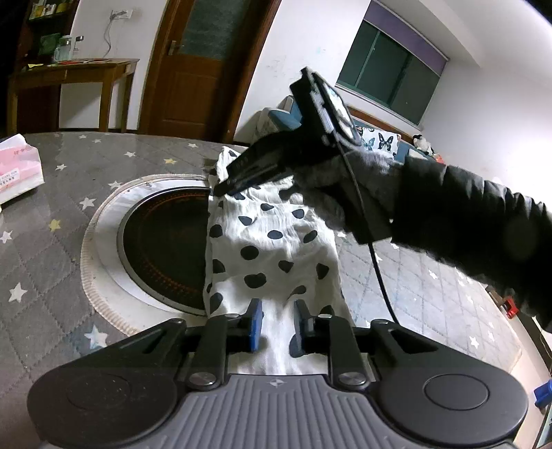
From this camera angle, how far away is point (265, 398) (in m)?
0.05

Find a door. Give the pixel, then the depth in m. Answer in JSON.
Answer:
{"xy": [193, 66], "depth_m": 1.807}

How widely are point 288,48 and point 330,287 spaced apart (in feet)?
7.38

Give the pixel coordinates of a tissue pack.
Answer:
(17, 169)

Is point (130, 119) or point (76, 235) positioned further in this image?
point (130, 119)

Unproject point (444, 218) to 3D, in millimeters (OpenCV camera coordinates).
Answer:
(155, -22, 201)

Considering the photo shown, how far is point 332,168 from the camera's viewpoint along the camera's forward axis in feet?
0.79

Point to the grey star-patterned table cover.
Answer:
(51, 214)

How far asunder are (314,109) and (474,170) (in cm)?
357.9

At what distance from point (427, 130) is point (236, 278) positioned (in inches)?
164.70

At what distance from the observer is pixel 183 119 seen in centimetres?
210.1

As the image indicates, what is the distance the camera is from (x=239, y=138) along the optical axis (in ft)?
7.29

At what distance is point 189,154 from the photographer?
1.530ft

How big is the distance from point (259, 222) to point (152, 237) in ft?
0.46

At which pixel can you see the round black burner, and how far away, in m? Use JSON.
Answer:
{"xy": [166, 248], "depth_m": 0.268}

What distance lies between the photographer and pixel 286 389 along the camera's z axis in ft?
0.17

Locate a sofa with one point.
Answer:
(402, 152)

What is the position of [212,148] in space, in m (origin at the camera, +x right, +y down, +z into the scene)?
(-0.143, -0.204, 0.525)

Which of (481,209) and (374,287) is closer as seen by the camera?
(481,209)

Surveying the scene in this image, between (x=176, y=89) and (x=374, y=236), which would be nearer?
(x=374, y=236)

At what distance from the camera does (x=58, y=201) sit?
0.25m

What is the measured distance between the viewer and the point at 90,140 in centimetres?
40.0
